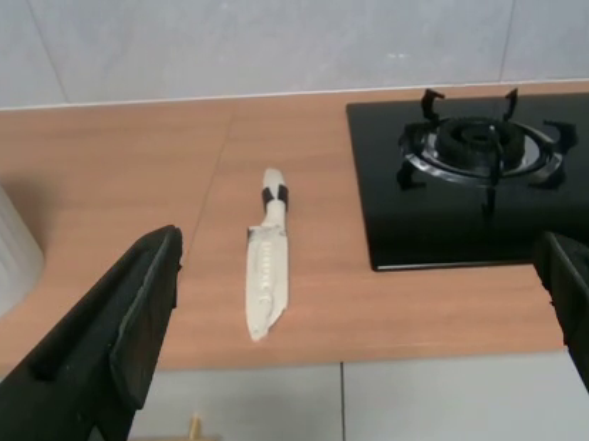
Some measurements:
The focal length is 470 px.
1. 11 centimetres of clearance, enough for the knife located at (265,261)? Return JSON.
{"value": true}
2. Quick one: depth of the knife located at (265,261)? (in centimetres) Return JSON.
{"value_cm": 46}
